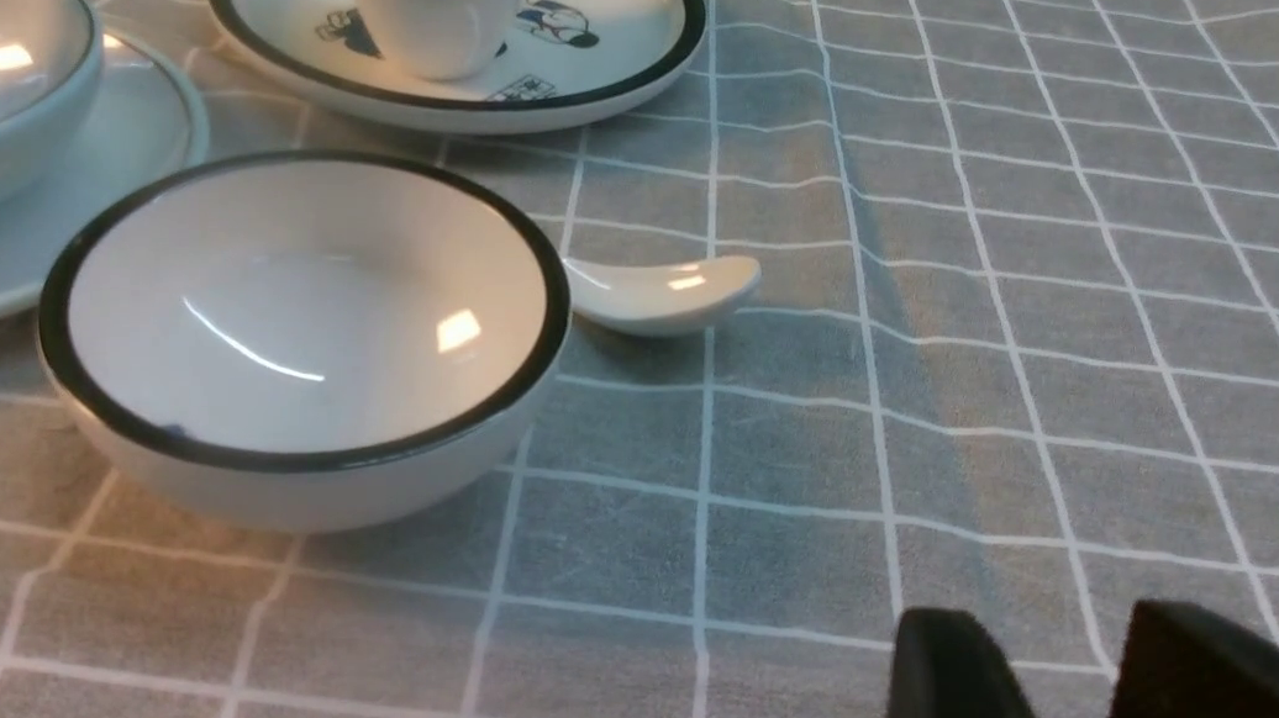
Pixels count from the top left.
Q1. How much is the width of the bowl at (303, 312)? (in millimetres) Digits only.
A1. 108

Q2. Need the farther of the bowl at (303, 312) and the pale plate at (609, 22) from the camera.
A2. pale plate

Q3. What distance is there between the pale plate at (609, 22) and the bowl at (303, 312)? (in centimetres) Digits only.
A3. 23.3

